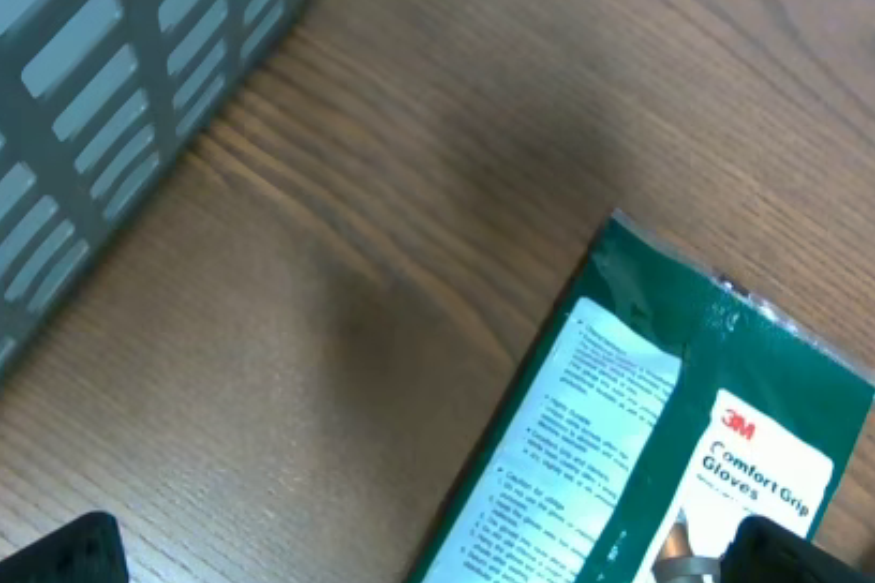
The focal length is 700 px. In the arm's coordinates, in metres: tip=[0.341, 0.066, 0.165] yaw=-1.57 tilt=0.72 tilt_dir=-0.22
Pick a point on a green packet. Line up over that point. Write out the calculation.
Green packet: at (680, 414)
Spot straight below the gripper: (326, 508)
Gap right in the image ≈ 0.139 m
Gap up in the image ≈ 0.038 m
Image right, in the arm's axes = (cos(yaw), sin(yaw)) = (cos(-1.57), sin(-1.57)) = (0.001, -1.000)
Image up, in the arm's axes = (-sin(yaw), cos(yaw)) = (1.000, 0.001)
Move = gap right × image right + gap up × image up = 0.139 × (0.001, -1.000) + 0.038 × (1.000, 0.001) = (0.038, -0.139) m
New position = tip + move = (0.341, 0.066) + (0.038, -0.139) = (0.379, -0.073) m
Distance to move = √(0.038² + (-0.139)²) = 0.144 m
Lined up before the move (within 0.02 m)? 0.144 ≥ 0.02, so no
